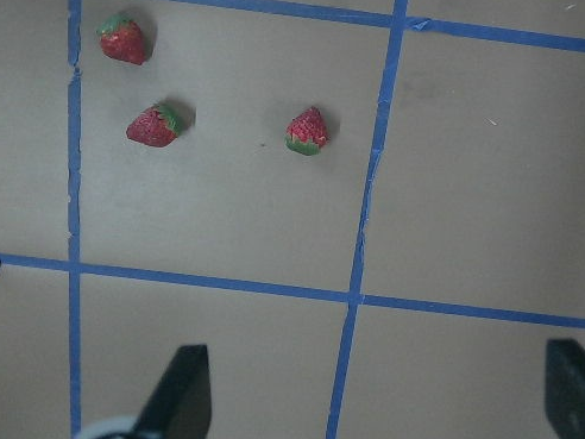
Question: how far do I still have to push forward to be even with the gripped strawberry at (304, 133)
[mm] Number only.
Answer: 254

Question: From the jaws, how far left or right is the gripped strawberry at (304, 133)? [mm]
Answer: left: 35

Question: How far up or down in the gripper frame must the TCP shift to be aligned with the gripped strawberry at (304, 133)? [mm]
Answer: up: 48

